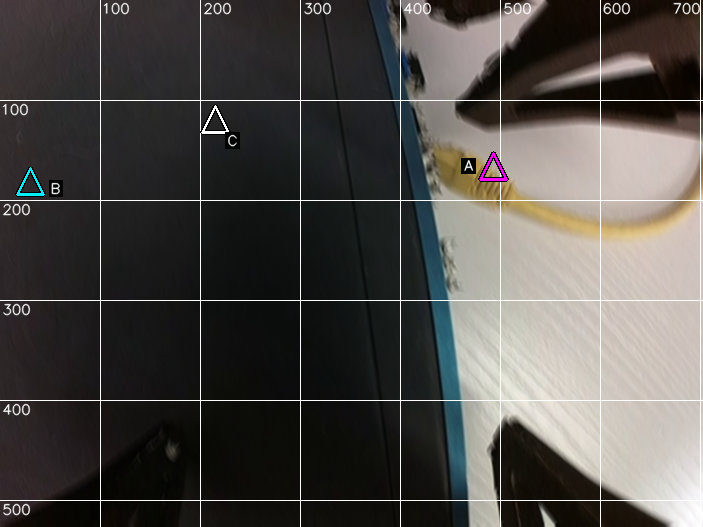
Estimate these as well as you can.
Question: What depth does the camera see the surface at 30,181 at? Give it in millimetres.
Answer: 122 mm.

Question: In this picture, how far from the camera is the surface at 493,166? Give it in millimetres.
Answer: 138 mm.

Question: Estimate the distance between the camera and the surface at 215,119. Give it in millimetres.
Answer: 111 mm.

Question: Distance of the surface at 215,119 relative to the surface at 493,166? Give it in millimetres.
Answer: 105 mm.

